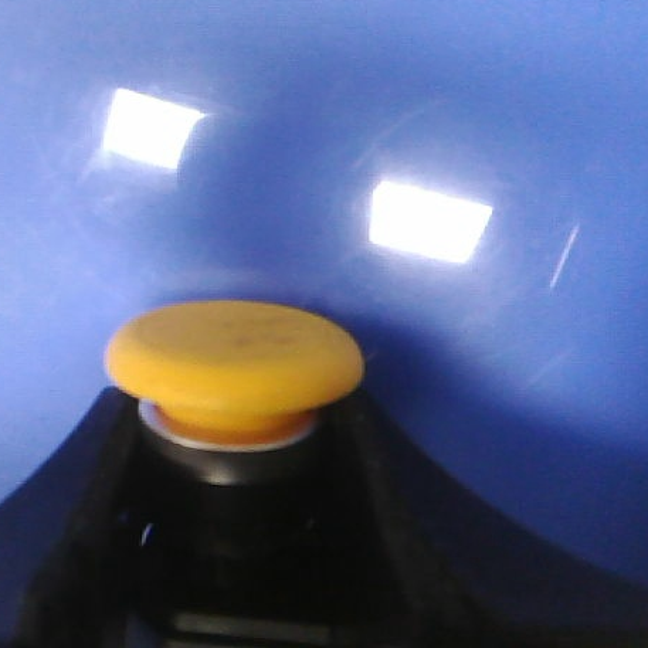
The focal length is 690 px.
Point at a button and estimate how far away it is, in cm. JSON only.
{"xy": [234, 366], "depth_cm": 9.8}
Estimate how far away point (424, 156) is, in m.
0.120
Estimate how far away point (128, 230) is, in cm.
12.8
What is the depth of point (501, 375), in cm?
12.5
